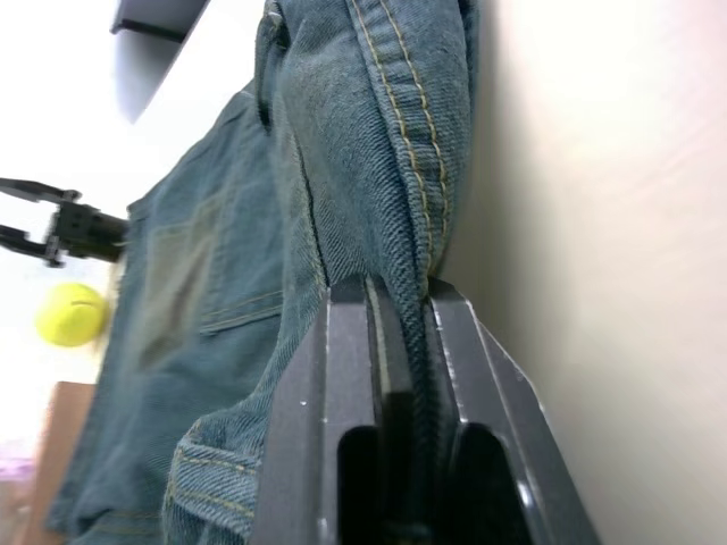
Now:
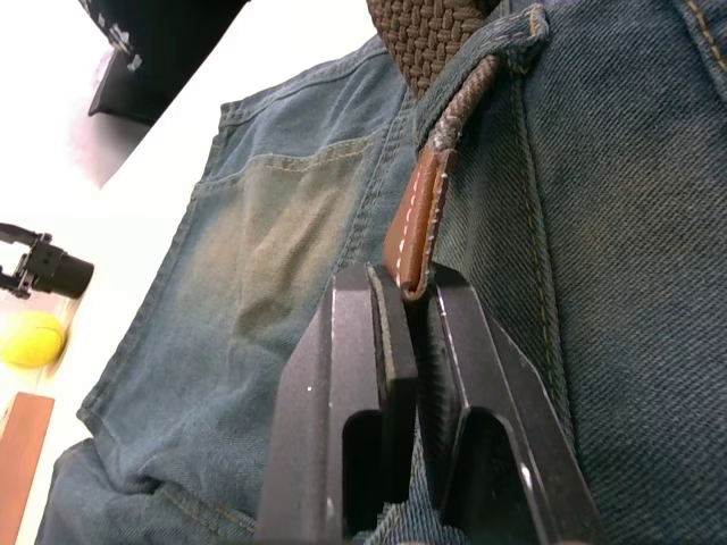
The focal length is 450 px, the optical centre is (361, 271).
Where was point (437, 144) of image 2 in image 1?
moved
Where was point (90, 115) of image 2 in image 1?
[114, 32]
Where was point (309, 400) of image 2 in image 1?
on the gripper
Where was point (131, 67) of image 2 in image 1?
out of view
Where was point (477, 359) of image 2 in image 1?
on the gripper
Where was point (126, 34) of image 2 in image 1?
out of view
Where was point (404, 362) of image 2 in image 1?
on the gripper
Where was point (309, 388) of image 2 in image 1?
on the gripper
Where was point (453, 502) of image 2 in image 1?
on the gripper
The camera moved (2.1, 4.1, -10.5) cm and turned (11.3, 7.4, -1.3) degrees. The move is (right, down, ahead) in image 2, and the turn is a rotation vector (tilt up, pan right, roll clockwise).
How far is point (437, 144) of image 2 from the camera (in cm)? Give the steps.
In image 1: it moved, so can't triangulate
Depth: about 8.6 cm
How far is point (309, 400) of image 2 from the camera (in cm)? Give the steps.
In image 1: it moves with the camera, so can't triangulate
Depth: about 6.0 cm
